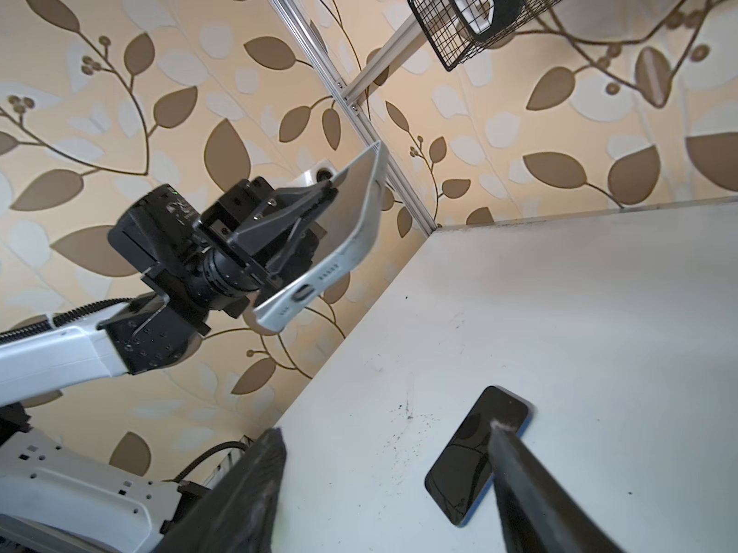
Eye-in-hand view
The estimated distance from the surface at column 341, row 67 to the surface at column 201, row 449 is 89 cm.
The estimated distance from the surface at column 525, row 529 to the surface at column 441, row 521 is 33 cm.
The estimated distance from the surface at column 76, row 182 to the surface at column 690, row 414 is 93 cm.
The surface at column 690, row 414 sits 26 cm from the camera.
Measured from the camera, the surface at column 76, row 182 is 59 cm away.
